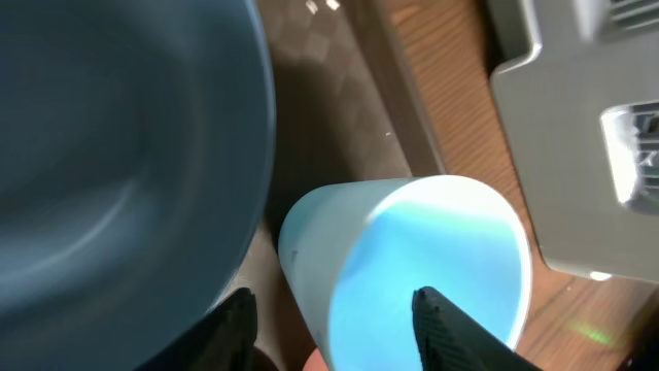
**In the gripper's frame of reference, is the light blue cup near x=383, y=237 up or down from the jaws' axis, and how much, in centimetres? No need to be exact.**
Go 2cm down.

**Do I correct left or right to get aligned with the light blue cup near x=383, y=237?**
For the light blue cup near x=383, y=237, it's right.

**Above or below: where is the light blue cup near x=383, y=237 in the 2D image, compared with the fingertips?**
In the 2D image, the light blue cup near x=383, y=237 is above the fingertips.

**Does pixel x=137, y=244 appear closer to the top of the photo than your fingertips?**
Yes.

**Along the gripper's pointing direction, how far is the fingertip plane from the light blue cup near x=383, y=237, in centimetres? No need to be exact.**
7cm.

